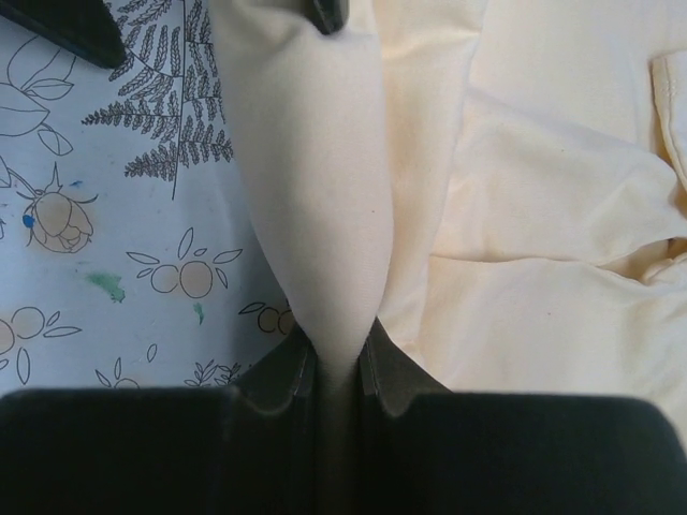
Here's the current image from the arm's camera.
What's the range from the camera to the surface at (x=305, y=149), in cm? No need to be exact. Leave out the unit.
10
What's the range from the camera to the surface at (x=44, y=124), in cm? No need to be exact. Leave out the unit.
13
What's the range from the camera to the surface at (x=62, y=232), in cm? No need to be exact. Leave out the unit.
13
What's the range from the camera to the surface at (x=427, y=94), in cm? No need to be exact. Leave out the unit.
14
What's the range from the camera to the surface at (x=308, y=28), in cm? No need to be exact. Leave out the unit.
11
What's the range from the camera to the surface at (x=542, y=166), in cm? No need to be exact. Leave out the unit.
18
